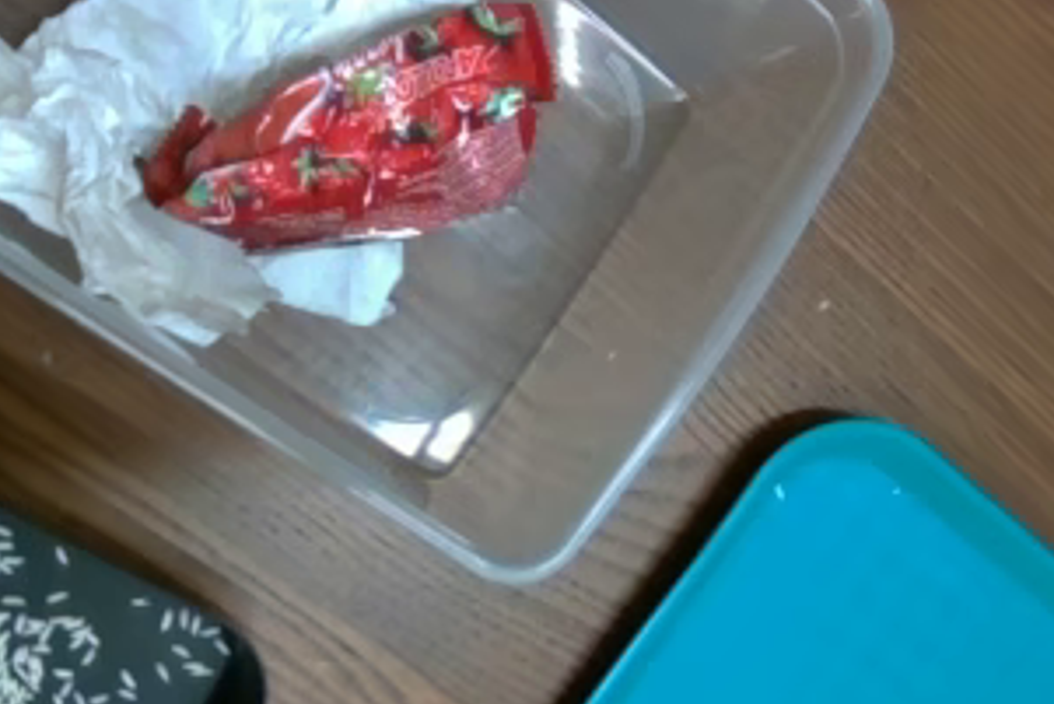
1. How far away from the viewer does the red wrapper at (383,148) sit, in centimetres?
About 30.8 cm.
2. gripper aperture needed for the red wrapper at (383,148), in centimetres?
About 4.7 cm.
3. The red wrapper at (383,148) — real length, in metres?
About 0.114 m.
